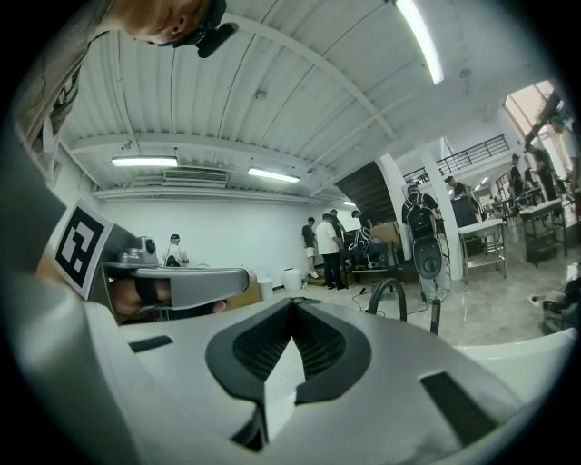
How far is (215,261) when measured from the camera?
2872 millimetres

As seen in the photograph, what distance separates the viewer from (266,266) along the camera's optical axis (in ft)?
11.466

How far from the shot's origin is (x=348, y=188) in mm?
3827

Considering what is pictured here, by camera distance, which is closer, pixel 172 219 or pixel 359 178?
pixel 172 219

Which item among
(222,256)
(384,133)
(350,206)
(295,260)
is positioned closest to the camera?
(384,133)

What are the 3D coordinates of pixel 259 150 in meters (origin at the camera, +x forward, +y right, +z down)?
(2.198, -0.572, -1.409)

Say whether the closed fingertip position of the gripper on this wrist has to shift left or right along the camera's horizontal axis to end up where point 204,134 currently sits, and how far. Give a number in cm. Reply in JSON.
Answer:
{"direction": "left", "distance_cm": 133.6}

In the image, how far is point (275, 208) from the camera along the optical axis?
4040 mm

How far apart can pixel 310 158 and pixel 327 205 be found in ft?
9.202

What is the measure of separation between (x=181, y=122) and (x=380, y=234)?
3.954m

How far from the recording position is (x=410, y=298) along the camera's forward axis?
148.3 centimetres

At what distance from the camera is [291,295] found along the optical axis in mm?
2885

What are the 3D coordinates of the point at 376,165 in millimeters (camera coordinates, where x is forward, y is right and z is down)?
(2973, 2156, -1628)

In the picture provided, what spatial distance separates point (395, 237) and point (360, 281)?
4.034 feet

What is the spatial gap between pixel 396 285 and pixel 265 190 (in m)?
3.969

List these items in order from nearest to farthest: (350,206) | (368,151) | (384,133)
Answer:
1. (384,133)
2. (368,151)
3. (350,206)

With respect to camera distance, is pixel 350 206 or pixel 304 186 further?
pixel 350 206

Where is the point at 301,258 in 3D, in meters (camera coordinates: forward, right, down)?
(4.144, 0.319, 0.882)

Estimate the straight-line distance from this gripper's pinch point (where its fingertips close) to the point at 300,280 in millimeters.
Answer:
3517

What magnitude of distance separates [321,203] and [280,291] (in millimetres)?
3464

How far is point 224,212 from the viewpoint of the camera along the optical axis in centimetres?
320.4

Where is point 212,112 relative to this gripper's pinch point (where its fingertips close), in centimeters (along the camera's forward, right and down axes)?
(123.7, -104.5, -162.9)

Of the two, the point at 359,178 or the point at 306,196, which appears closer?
the point at 359,178

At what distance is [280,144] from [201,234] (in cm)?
256.4

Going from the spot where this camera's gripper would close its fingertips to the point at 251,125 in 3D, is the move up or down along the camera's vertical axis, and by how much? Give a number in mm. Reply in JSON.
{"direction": "up", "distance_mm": 1633}

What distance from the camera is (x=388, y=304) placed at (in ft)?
5.090

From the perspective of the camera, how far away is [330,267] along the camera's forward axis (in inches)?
113.17
